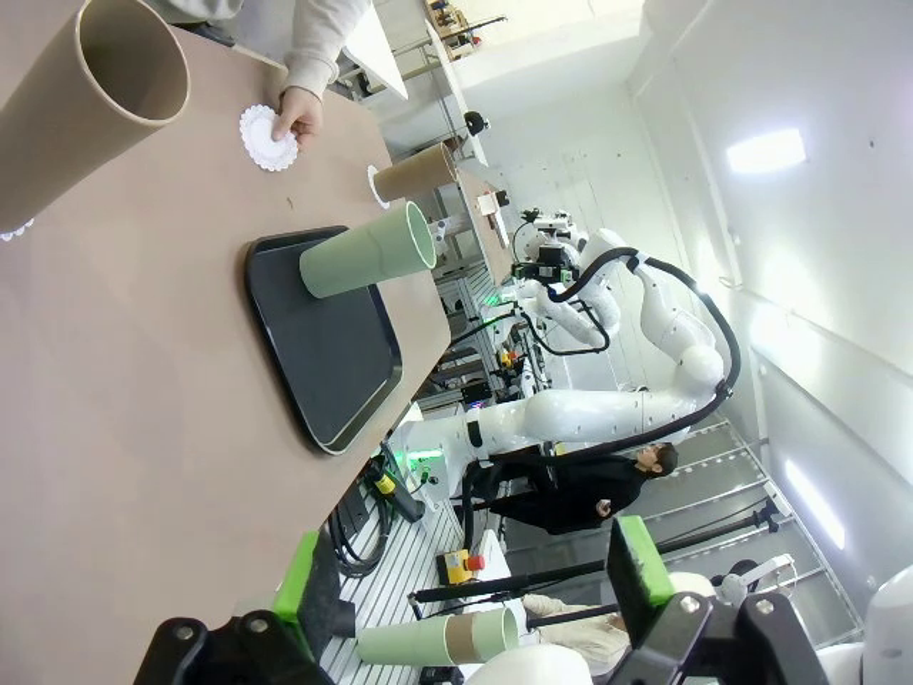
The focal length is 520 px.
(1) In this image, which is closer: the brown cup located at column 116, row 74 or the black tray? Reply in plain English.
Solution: From the camera's viewpoint, the closer of the brown cup located at column 116, row 74 and the black tray is the brown cup.
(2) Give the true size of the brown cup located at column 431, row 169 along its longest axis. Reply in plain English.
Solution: The physical length of the brown cup located at column 431, row 169 comes to roughly 16.3 cm.
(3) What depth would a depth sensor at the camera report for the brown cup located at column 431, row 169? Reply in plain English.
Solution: From the lens, the brown cup located at column 431, row 169 is about 96.6 cm away.
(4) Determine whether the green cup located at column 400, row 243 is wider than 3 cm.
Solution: Yes
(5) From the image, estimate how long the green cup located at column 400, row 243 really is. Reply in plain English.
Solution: Measured along its longest side, the green cup located at column 400, row 243 is about 16.9 cm.
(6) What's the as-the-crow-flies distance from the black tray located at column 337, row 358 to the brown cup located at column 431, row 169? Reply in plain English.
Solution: The segment joining the black tray located at column 337, row 358 and the brown cup located at column 431, row 169 has a length of 48.4 cm.
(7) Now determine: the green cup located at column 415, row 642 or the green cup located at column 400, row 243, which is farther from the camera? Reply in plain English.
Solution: Of the pair the green cup located at column 415, row 642 and the green cup located at column 400, row 243, the one farther out is the green cup located at column 415, row 642.
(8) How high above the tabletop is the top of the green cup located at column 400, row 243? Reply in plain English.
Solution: Measured up from the tabletop, the highest point of the green cup located at column 400, row 243 is at 16.3 cm.
